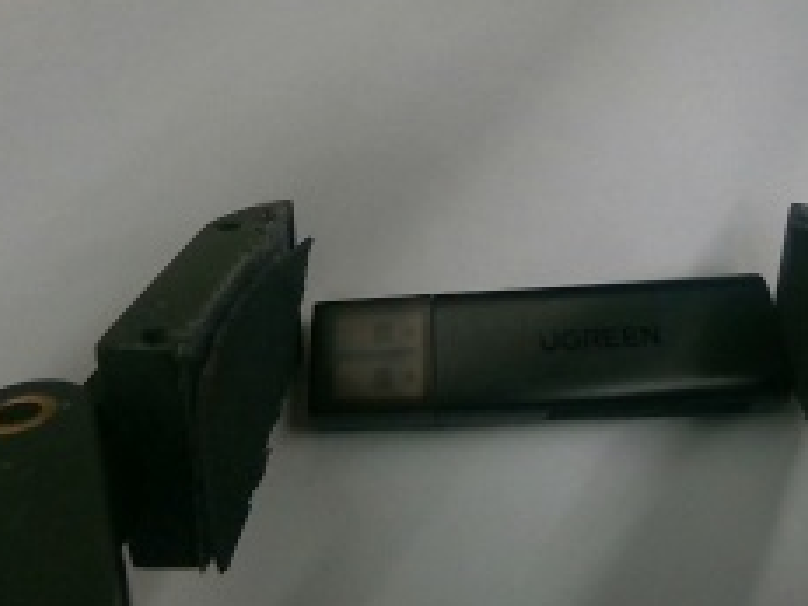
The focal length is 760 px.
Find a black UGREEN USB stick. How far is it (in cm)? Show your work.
Pixel: (638, 348)
Edge pixels: (314, 369), (778, 341)
Span in the image = sqrt((778 - 314)**2 + (369 - 341)**2) = 465 px
True span ~ 5.9 cm
Distance = focal length * true span / span in the image = 760 * 5.9 / 465 = 9.6 cm
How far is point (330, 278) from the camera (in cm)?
11.4
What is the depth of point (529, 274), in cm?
11.5
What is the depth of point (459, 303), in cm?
10.2
